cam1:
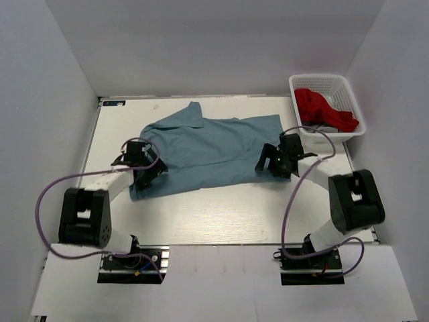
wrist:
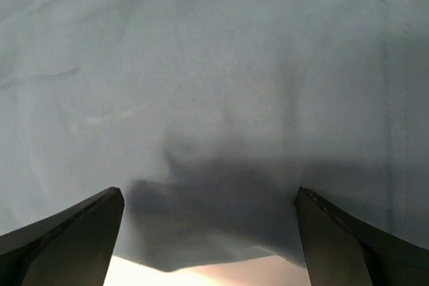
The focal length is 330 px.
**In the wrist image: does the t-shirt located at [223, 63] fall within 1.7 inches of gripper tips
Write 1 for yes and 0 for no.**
0

